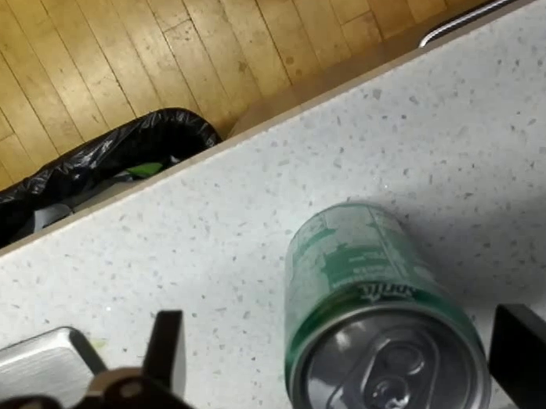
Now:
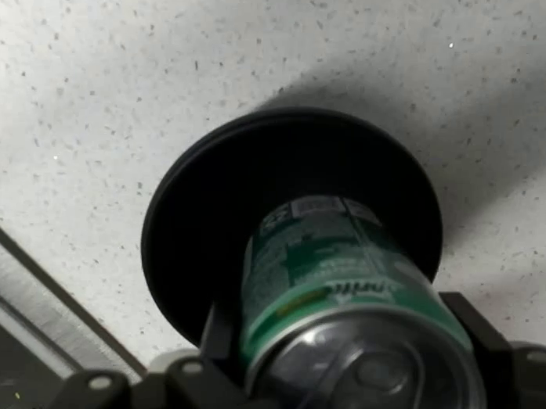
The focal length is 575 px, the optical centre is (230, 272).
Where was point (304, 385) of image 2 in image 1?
moved
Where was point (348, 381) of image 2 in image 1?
moved
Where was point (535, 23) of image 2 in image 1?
out of view
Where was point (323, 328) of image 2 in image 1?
moved
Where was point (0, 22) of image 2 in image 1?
[245, 316]
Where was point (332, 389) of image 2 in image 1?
moved
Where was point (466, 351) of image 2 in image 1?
on the gripper
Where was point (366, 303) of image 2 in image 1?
moved
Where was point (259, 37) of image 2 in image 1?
hidden
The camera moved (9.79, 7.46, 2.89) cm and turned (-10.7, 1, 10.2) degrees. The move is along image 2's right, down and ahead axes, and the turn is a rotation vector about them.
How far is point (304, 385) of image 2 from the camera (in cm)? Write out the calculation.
Same point in image 1: it moved, so can't triangulate
Depth by eye: about 12.9 cm
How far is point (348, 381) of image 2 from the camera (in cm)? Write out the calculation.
Same point in image 1: it moved, so can't triangulate
Depth by eye: about 12.8 cm
